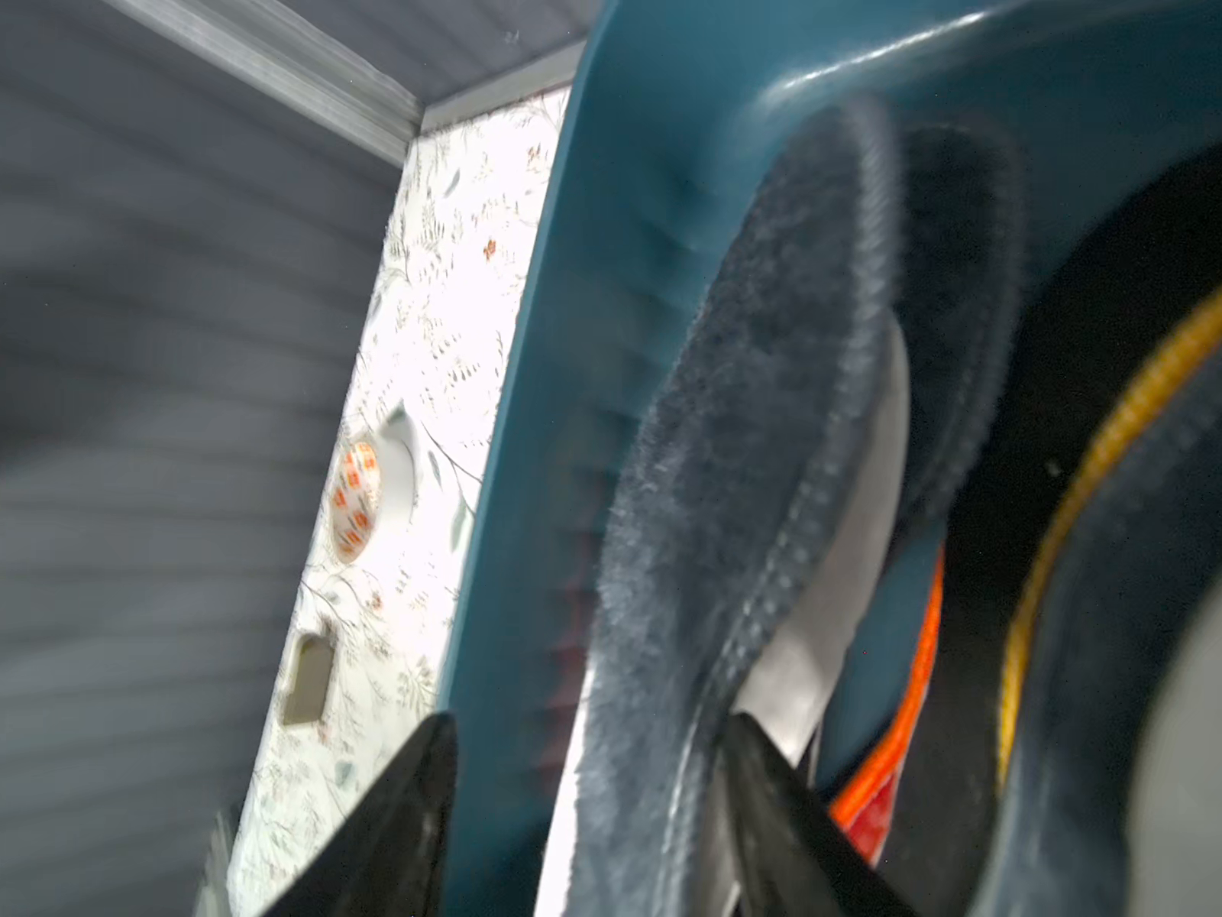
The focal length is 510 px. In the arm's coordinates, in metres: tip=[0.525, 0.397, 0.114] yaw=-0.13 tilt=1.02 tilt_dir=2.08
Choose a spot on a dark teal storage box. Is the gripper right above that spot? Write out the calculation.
Dark teal storage box: pixel (1118, 84)
Going straight down, the gripper lands at: (752, 705)
Gap right in the picture ≈ 0.096 m
Gap up in the picture ≈ 0.133 m
Picture right, in the arm's axes = (cos(yaw), sin(yaw)) = (cos(-0.13), sin(-0.13)) = (0.992, -0.130)
Picture up, in the arm's axes = (-sin(yaw), cos(yaw)) = (0.130, 0.992)
Move = gap right × picture right + gap up × picture up = 0.096 × (0.992, -0.130) + 0.133 × (0.130, 0.992) = (0.113, 0.119) m
New position = tip + move = (0.525, 0.397) + (0.113, 0.119) = (0.638, 0.516) m
Length of the move = √(0.113² + 0.119²) = 0.164 m
Lined up (within 0.02 m)? 0.164 ≥ 0.02, so no
